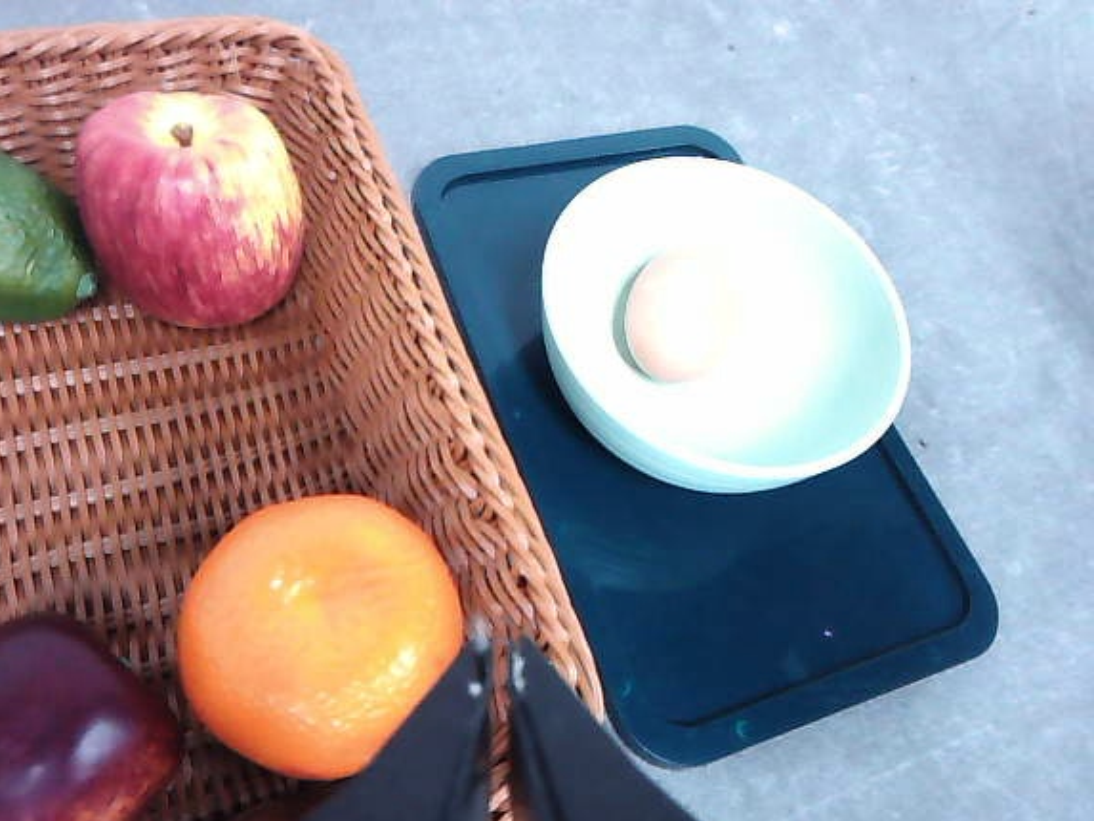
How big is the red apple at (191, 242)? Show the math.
Physical size ≈ 7.7 cm
Endpoints: (191, 92), (191, 327)
Apparent size = 327 - 92 = 235 px
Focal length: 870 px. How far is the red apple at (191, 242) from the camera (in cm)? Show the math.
Depth = focal length · physical size / apparent size = 870 · 7.7 / 235 = 28.5 cm
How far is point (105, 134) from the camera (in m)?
0.27
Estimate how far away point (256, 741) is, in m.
0.22
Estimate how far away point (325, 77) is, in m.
0.32
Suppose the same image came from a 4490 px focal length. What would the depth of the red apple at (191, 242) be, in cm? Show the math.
Depth = focal length · physical size / apparent size = 4490 · 7.7 / 235 = 147.1 cm
